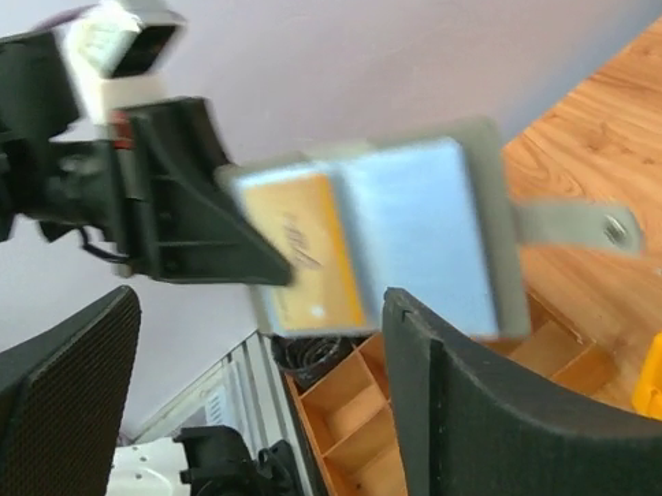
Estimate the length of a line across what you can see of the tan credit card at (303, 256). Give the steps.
Real span ≈ 8.4 cm
Endpoints: (283, 181), (322, 329)
Span in pixels = √((322 - 283)² + (329 - 181)²) = 153 px
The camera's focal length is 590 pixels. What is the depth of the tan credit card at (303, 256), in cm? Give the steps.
Depth = focal length × real span / span in pixels = 590 × 8.4 / 153 = 32.4 cm
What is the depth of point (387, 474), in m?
0.553
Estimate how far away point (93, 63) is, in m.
0.320
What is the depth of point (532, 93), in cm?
76.5
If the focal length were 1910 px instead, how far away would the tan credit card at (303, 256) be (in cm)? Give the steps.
Depth = focal length × real span / span in pixels = 1910 × 8.4 / 153 = 104.9 cm
